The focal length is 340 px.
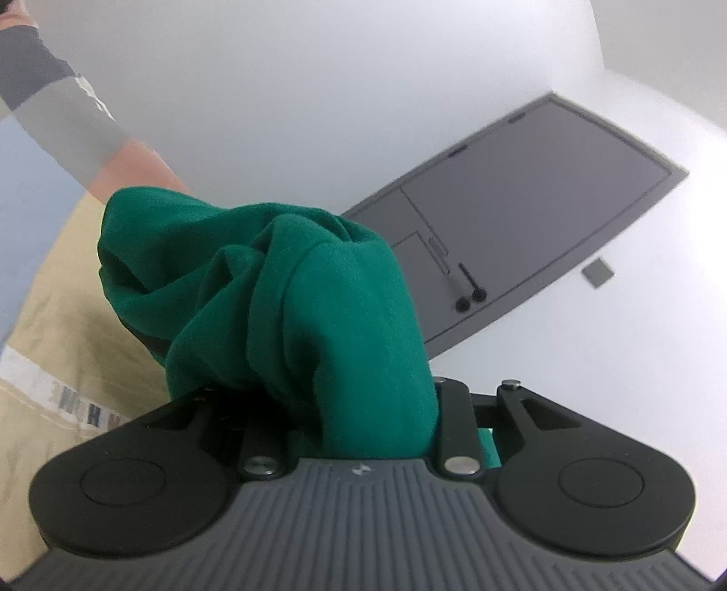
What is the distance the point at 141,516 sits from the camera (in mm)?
39

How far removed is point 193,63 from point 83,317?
1.297 m

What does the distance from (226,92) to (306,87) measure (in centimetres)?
34.3

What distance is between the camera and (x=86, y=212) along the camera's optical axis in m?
0.293

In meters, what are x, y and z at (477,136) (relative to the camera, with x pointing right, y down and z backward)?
(0.599, -0.795, -1.575)

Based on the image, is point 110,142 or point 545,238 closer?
point 110,142

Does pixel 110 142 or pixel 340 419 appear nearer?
pixel 340 419

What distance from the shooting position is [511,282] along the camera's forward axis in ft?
3.555

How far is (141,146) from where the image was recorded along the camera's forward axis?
413 millimetres

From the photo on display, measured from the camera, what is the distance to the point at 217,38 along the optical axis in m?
0.981

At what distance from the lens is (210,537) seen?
3.9cm

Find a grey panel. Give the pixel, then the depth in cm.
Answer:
(537, 205), 118.5 cm

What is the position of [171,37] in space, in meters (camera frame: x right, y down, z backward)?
(-0.760, -0.998, -0.906)

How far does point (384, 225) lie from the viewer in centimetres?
156.6

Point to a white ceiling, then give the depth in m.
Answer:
[319, 91], 1.277 m

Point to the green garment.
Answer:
[291,290]

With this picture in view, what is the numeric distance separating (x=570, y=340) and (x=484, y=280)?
381 millimetres

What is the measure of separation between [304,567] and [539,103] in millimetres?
2045

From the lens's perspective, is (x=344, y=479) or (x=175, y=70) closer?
(x=344, y=479)

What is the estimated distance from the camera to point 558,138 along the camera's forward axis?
1294 mm
